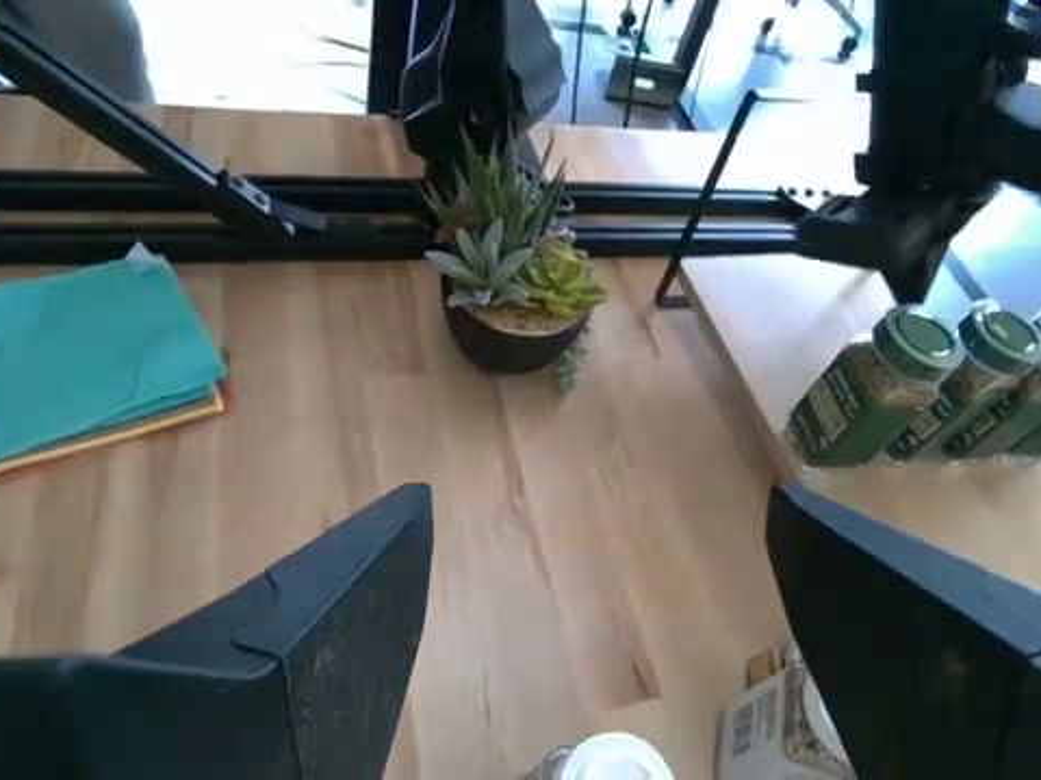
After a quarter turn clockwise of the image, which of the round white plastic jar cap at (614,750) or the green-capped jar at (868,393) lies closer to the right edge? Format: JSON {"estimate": "the green-capped jar"}
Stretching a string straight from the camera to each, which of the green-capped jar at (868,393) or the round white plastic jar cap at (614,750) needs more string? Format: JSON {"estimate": "the green-capped jar"}
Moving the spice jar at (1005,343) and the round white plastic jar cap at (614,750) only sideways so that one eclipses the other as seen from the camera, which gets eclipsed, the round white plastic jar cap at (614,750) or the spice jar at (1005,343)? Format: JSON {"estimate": "the spice jar"}
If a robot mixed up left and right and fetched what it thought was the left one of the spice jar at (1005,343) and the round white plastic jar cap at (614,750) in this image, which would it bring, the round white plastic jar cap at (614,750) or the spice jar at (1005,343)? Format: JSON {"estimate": "the spice jar"}
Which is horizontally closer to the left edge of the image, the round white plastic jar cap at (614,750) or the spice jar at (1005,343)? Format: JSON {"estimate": "the round white plastic jar cap"}
